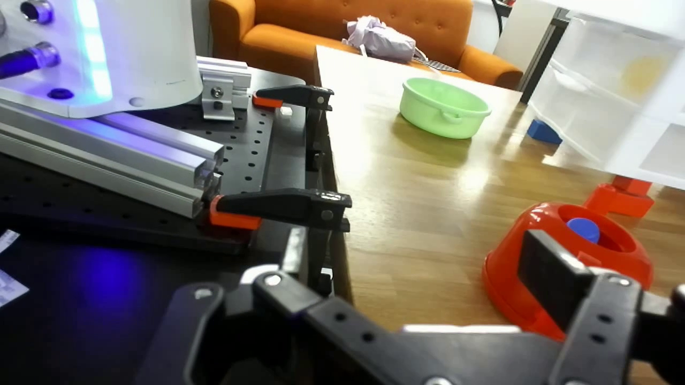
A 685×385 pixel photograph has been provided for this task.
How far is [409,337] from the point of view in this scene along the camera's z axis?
3.55 inches

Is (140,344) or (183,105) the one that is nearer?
(140,344)

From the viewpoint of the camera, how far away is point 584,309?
94 mm

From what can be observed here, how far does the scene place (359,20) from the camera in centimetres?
264.4

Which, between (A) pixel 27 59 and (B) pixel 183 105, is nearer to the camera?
(A) pixel 27 59

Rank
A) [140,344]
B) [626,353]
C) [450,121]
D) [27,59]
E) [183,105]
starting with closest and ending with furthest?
[626,353], [140,344], [27,59], [183,105], [450,121]

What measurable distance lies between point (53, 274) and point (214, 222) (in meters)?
0.101

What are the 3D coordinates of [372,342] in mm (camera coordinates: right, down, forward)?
(6, 31, 83)

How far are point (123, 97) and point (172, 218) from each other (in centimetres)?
10.5

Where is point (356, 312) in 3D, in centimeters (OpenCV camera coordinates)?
(0.3, 2.8, 9.4)

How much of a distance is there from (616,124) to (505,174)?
14.8cm

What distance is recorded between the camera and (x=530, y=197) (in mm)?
523

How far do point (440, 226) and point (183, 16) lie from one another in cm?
30.4

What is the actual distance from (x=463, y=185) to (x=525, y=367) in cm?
43.8

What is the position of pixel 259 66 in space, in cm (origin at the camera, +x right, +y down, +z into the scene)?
(-48.8, -75.3, 231.3)

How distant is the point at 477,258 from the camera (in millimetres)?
374

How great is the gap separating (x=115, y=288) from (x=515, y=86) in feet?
9.494

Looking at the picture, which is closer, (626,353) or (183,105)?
(626,353)

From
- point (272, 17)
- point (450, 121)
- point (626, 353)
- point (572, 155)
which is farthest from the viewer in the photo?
point (272, 17)

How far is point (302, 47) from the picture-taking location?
2.310 meters

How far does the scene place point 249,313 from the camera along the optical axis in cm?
11.1

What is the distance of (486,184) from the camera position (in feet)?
1.710

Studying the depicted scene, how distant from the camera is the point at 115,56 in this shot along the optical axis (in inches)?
11.33
